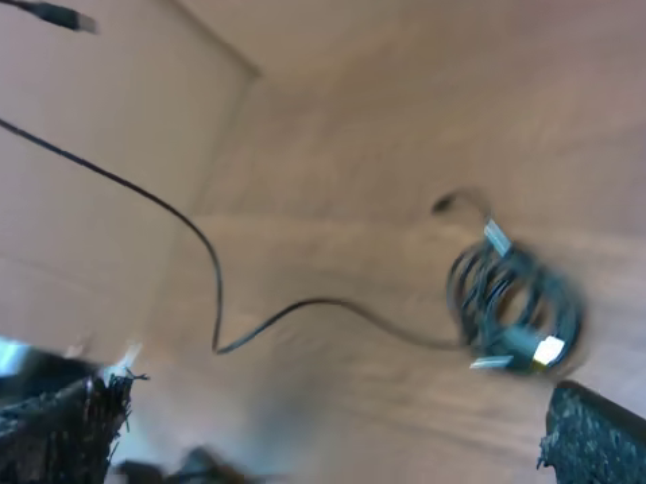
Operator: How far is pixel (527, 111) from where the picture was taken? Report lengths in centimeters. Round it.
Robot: About 44 centimeters.
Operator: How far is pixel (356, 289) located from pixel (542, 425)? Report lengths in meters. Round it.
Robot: About 0.26 meters.
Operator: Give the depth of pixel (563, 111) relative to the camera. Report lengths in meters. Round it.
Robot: About 0.41 meters.
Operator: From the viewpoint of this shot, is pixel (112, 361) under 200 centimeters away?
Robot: Yep.
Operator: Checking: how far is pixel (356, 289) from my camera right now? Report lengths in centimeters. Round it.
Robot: About 54 centimeters.
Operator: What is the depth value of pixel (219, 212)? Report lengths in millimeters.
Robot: About 938 millimeters.
